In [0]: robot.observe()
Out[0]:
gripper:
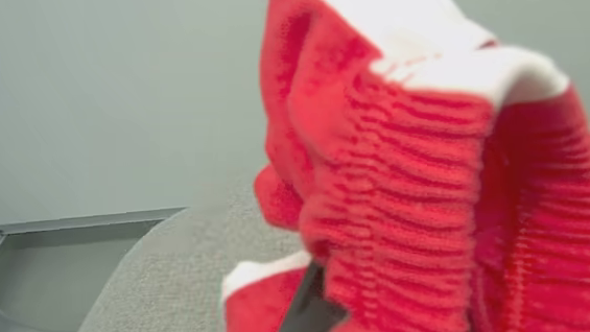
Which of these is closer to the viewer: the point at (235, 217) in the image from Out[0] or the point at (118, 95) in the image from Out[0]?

the point at (235, 217) in the image from Out[0]

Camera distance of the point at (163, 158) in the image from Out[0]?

68.3 cm

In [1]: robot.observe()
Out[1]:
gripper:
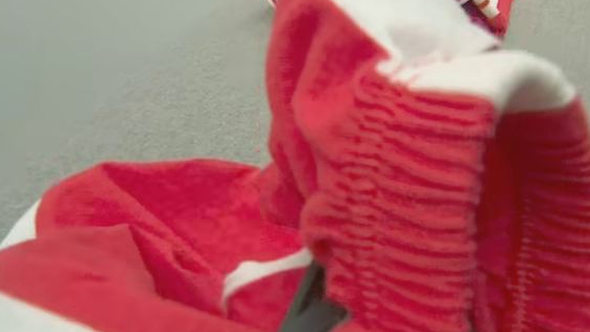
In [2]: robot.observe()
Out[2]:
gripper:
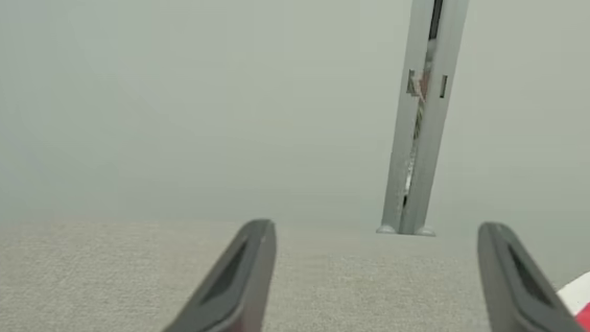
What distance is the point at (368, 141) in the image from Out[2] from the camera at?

82.7 cm

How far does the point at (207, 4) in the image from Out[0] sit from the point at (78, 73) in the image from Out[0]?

18.3 cm

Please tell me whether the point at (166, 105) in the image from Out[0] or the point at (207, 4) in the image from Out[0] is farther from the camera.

the point at (166, 105) in the image from Out[0]

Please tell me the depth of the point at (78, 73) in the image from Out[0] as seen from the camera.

61.6 cm

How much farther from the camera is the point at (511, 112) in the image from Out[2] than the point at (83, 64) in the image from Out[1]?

14.0 cm

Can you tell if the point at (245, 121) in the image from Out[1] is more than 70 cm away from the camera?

no

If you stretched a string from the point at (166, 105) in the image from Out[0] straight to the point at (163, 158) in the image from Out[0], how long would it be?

8.2 cm

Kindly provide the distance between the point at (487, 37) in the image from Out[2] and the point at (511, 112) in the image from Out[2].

12.8 cm

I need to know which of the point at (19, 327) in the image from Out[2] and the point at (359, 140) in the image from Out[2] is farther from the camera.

the point at (359, 140) in the image from Out[2]

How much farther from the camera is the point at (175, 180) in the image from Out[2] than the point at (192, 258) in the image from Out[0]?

55.4 cm

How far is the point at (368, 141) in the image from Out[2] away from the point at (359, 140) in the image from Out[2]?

1.4 cm

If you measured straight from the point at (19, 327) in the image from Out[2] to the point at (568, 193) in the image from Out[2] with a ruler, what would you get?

82.6 cm

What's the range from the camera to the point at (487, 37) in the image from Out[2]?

76.6 cm

